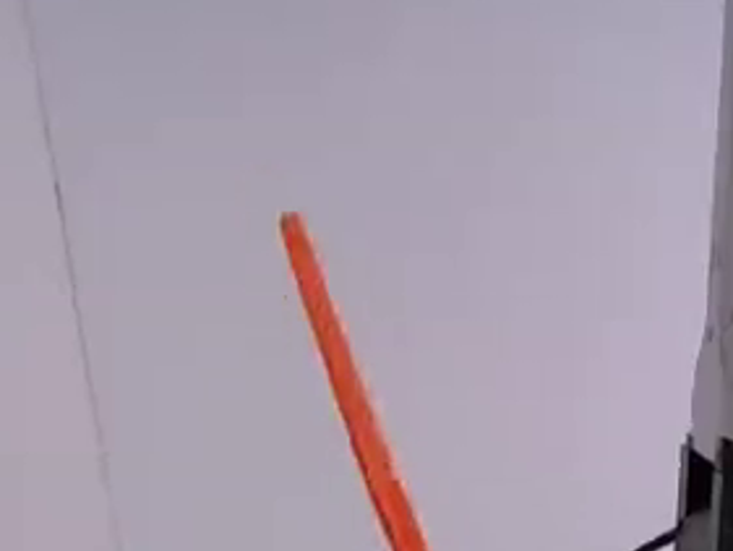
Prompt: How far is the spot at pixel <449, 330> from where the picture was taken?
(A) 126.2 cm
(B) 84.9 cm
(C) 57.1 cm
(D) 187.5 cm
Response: (B) 84.9 cm

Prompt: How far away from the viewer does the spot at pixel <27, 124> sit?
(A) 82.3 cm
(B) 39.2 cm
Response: (A) 82.3 cm

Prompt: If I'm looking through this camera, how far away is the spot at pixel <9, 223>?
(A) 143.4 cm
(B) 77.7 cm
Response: (B) 77.7 cm

